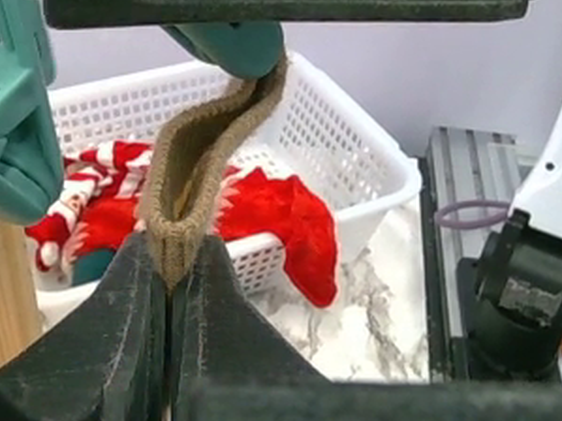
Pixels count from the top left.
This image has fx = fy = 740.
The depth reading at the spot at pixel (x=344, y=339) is 632 mm.
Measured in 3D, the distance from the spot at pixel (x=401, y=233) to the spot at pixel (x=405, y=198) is 126 mm.
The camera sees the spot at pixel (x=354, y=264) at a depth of 698 mm.
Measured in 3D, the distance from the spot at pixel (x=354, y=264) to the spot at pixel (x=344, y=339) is 89 mm.
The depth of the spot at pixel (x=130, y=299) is 104 mm.
